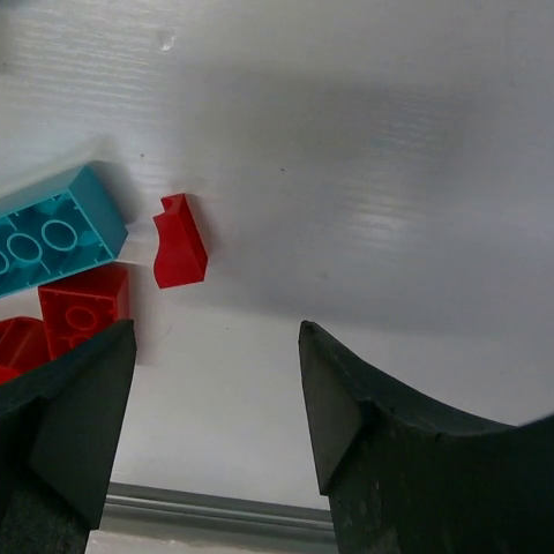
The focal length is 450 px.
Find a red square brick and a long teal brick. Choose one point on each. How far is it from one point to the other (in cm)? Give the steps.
Red square brick: at (84, 307), depth ~ 18.2 cm
Long teal brick: at (32, 234), depth ~ 16.3 cm
Gap in the image plane ~ 3.0 cm
Depth gap = 18.2 - 16.3 = 1.9 cm
Straight-line distance = sqrt(gap in the image plane**2 + depth gap**2) = sqrt(3.0**2 + 1.9**2) = 3.6 cm
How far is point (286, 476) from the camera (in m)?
0.288
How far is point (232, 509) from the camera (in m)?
0.328
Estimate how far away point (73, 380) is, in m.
0.095
